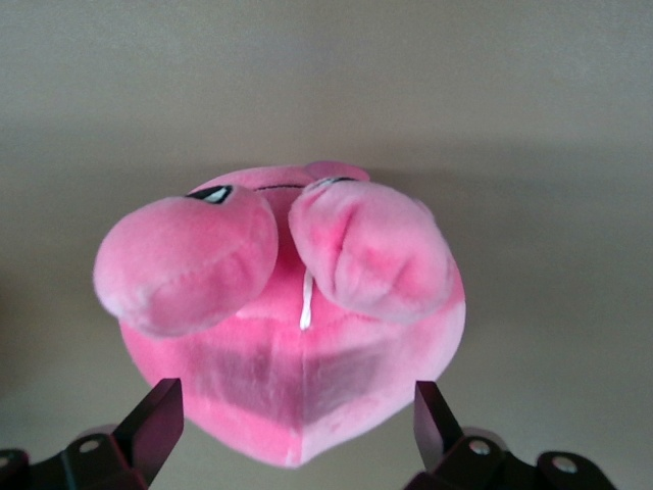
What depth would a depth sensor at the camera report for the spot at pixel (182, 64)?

approximately 0.239 m

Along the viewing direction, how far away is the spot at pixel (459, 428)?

approximately 0.116 m

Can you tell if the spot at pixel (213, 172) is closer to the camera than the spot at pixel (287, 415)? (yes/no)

no

